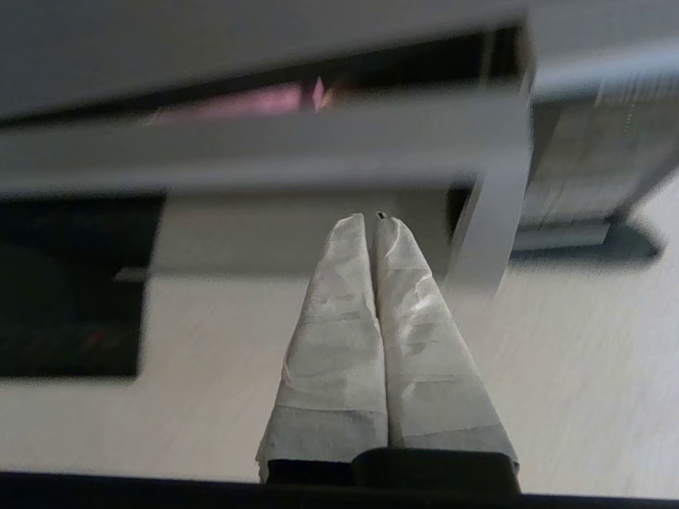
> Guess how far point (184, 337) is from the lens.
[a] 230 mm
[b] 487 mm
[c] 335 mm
b
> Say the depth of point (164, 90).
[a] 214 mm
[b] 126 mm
a
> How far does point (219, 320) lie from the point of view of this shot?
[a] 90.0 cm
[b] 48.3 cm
b
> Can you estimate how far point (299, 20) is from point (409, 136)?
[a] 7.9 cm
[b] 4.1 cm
a
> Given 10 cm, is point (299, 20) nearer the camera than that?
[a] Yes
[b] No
b
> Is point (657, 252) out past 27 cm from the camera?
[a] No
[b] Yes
b
